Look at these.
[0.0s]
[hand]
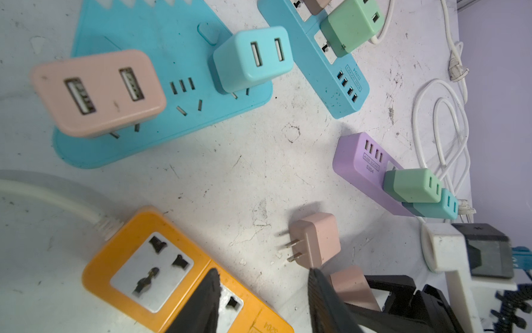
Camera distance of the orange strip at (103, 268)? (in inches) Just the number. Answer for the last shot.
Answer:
4.4
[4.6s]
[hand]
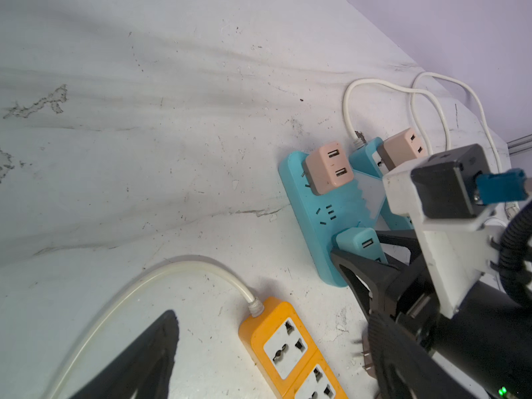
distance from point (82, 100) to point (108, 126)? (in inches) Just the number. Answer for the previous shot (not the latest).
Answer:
0.5
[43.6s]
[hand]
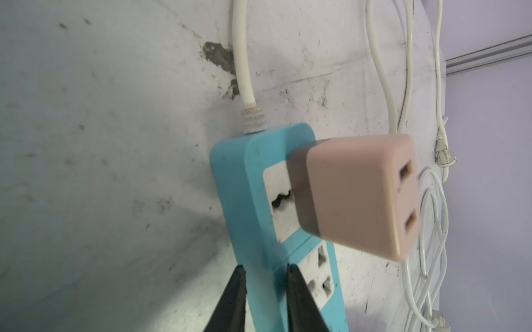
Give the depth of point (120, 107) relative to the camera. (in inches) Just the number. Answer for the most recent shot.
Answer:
3.1
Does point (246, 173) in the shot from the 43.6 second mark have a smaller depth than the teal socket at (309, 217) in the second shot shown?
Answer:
Yes.
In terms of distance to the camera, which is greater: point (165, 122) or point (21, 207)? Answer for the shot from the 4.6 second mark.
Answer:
point (165, 122)
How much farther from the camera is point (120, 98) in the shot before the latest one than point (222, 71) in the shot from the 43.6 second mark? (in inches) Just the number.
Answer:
4.4
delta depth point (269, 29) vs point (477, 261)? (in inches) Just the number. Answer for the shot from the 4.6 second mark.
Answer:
7.3
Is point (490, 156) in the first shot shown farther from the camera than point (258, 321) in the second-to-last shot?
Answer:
Yes.
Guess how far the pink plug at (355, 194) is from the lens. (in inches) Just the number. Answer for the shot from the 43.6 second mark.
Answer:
2.8
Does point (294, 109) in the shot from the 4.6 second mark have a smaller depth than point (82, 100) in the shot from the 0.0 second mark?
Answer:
No.
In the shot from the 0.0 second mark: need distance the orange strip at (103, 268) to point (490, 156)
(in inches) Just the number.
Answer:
30.9
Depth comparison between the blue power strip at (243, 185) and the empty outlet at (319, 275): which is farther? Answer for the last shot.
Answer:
empty outlet
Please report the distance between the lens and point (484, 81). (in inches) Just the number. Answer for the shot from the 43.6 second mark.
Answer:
19.4
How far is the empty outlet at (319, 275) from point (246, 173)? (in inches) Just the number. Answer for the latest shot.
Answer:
2.9
